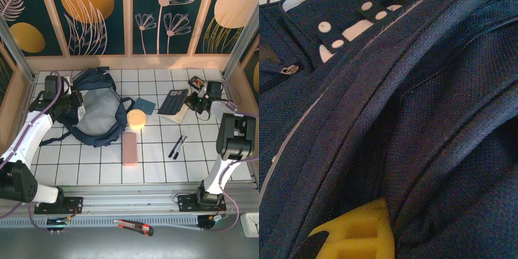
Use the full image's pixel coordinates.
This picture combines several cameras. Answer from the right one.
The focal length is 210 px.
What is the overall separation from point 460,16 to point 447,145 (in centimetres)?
4.9

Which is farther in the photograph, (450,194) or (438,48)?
(438,48)

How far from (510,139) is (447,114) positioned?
2.0 centimetres

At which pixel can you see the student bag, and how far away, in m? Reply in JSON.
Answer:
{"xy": [465, 135], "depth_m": 0.060}

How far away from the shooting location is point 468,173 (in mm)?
61

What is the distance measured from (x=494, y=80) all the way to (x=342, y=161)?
0.06 meters

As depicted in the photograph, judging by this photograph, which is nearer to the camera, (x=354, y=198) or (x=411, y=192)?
(x=411, y=192)

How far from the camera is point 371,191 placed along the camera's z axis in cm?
8.9

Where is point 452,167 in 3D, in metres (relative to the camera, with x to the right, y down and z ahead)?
(0.018, 0.011, 0.060)

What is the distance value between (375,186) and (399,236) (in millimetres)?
29

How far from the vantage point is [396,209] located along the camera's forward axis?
0.07 metres

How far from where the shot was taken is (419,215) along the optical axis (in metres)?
0.06

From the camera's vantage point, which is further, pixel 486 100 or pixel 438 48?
pixel 438 48

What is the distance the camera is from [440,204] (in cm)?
6.1

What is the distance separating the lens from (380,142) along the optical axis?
89 millimetres

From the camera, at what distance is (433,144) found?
6.6 centimetres

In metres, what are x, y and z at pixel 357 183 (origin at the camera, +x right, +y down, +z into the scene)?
(-0.013, 0.023, 0.091)

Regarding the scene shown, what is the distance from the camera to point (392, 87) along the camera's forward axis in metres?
0.08
